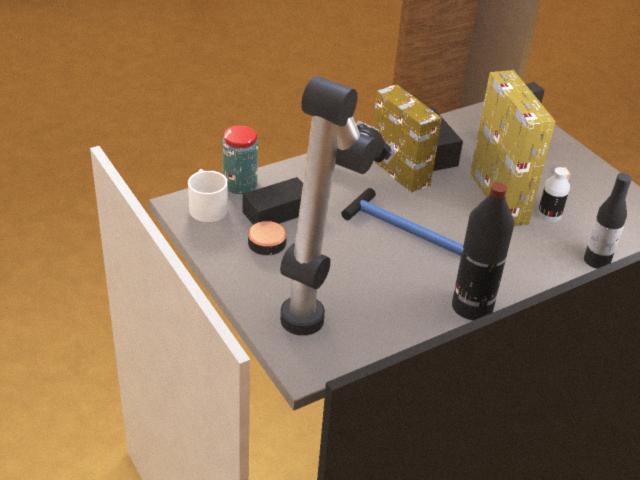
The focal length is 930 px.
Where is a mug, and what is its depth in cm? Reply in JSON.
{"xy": [207, 196], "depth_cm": 207.3}
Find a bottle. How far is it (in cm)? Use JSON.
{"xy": [554, 196], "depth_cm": 214.5}
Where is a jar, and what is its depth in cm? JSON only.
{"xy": [240, 159], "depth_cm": 213.4}
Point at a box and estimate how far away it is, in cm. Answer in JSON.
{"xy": [274, 202], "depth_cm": 209.9}
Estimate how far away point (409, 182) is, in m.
2.24
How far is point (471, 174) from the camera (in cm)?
231.7
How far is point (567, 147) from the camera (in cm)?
243.9
